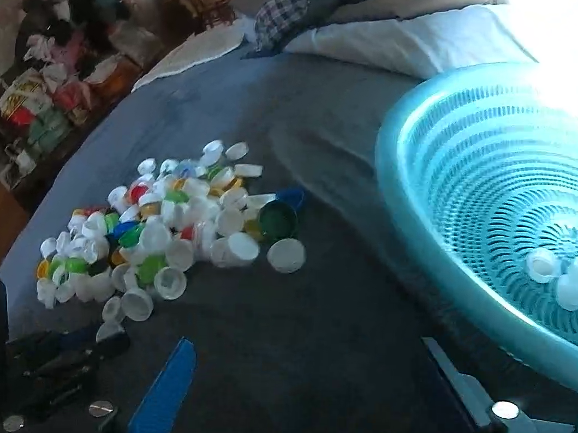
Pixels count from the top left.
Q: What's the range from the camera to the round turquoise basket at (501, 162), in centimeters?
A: Somewhere near 32.5cm.
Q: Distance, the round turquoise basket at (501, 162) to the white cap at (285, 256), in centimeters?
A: Looks like 26.4cm.
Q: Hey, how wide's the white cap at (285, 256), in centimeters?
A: Maybe 3.5cm.
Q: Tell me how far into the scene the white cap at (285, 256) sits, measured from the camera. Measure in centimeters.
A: It's about 31.8cm away.
